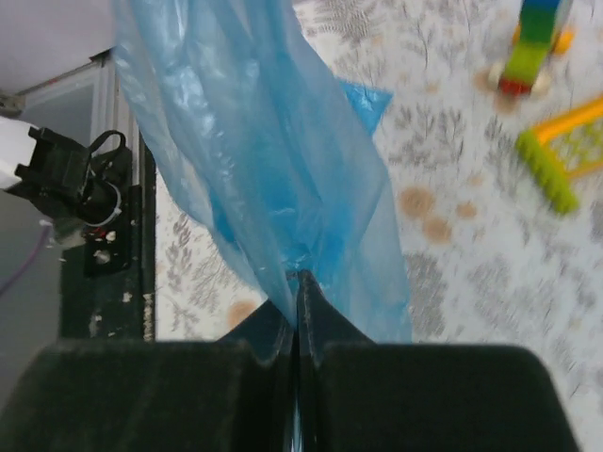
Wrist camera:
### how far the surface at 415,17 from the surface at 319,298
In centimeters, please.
Best guess: 53.7 centimeters.

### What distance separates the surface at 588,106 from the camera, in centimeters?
Somewhere near 38.0 centimeters.

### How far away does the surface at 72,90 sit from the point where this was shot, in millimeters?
I'd say 658 millimeters.

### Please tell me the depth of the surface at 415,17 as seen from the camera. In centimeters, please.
Roughly 51.4 centimeters from the viewpoint.

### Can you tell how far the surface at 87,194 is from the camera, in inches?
Depth: 18.2 inches.

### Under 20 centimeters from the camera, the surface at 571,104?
no

